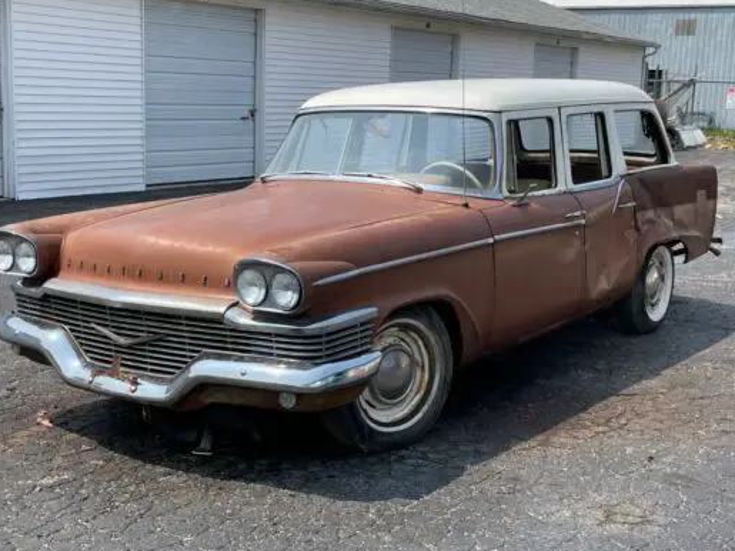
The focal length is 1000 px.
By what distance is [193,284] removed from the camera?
13.5ft

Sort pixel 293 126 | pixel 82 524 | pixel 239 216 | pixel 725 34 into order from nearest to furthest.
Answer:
pixel 82 524
pixel 239 216
pixel 293 126
pixel 725 34

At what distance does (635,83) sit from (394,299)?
27.5 metres

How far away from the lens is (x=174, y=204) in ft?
17.0

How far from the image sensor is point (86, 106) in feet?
44.0

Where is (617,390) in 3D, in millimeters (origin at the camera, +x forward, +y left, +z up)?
(5605, -1403, -645)

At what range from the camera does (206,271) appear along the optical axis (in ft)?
13.4

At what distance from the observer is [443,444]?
4.67 metres

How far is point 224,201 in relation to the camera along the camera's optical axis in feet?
16.9

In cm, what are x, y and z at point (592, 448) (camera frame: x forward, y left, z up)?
(465, -105, -81)

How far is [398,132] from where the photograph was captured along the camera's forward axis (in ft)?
17.7

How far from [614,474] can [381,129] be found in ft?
7.37

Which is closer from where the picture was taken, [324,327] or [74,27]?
[324,327]

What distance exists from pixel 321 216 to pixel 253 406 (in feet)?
3.34

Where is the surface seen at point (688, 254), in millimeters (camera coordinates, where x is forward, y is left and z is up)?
(7180, -2307, 149)

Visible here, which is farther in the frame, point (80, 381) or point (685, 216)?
point (685, 216)

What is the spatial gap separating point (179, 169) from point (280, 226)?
11.0 metres

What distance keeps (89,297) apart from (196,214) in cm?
71

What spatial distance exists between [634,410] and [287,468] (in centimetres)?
199

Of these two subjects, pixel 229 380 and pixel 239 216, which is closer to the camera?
pixel 229 380

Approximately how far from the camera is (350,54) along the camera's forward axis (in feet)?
59.2

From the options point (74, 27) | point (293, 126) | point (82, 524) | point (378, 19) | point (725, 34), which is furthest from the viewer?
point (725, 34)

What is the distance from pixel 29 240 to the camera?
15.0 ft
